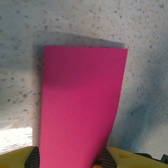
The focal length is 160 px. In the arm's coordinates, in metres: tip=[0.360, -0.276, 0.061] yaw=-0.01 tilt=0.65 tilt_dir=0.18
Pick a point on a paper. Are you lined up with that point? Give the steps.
Paper: at (81, 99)
Where the gripper would land if lowered vertically: (34, 120)
Error right in the image ≈ 0.044 m
Error up in the image ≈ 0.009 m
Image right, in the arm's axes = (cos(yaw), sin(yaw)) = (cos(-0.01), sin(-0.01)) = (1.000, -0.010)
Image up, in the arm's axes = (-sin(yaw), cos(yaw)) = (0.010, 1.000)
Move = error right × image right + error up × image up = 0.044 × (1.000, -0.010) + 0.009 × (0.010, 1.000) = (0.044, 0.009) m
New position = tip + move = (0.360, -0.276) + (0.044, 0.009) = (0.404, -0.267) m
Distance to move = √(0.044² + 0.009²) = 0.045 m
Lined up (within 0.02 m)? 0.045 ≥ 0.02, so no
